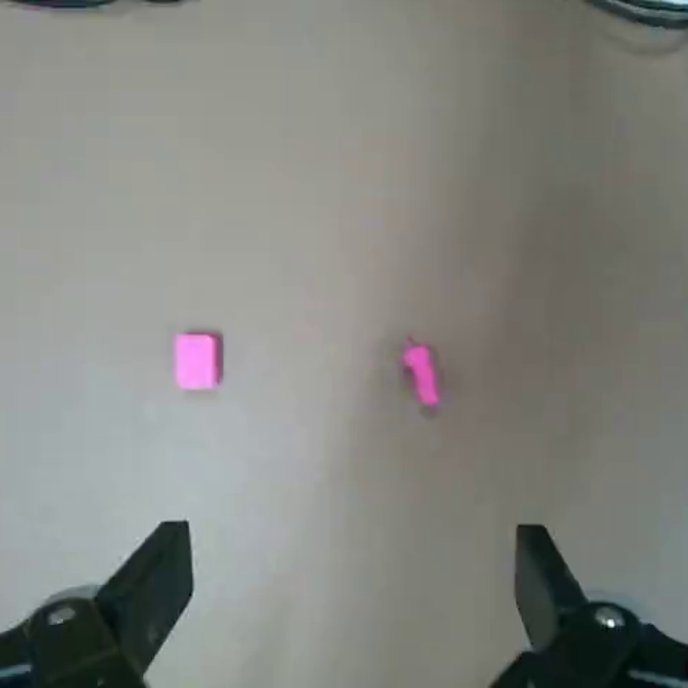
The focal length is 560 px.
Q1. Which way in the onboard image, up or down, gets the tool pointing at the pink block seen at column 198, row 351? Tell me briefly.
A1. Looks like up.

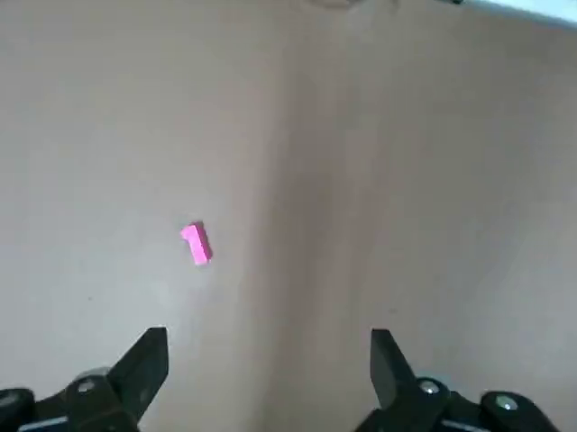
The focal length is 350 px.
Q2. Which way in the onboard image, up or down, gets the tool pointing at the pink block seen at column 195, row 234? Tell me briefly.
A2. Looks like up.

